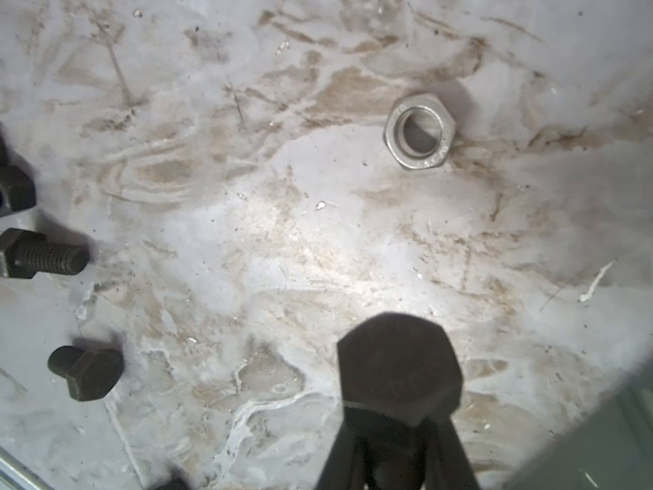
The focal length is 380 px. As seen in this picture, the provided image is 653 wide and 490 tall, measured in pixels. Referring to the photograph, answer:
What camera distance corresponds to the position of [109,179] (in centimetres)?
19.8

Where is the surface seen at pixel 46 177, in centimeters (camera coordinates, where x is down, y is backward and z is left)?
(-3.2, -21.3, 13.2)

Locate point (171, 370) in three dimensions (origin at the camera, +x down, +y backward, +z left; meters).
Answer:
(0.060, -0.225, 0.077)

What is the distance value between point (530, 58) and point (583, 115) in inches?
1.01

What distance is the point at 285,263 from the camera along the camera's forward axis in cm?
17.7

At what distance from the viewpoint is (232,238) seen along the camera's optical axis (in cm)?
18.4

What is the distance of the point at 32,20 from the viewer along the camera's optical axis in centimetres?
18.6

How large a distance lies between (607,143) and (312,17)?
113 millimetres

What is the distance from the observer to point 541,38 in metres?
0.111

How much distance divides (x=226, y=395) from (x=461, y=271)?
5.42 inches

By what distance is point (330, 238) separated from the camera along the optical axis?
165 mm

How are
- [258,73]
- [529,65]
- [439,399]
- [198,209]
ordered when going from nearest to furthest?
1. [439,399]
2. [529,65]
3. [258,73]
4. [198,209]

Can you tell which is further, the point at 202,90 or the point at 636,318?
the point at 202,90

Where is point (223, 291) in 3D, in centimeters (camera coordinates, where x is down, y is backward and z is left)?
(1.9, -19.5, 4.6)

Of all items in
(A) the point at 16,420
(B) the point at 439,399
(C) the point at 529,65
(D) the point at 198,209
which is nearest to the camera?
(B) the point at 439,399

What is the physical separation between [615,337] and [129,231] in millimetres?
217

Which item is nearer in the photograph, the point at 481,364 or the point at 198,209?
the point at 481,364

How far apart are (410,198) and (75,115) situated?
15.6 cm

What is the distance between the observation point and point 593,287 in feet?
0.426

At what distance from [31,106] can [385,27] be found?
0.559 ft

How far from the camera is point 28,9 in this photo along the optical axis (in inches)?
7.27

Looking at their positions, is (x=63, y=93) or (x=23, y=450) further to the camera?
(x=23, y=450)

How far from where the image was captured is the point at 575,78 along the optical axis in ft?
0.365
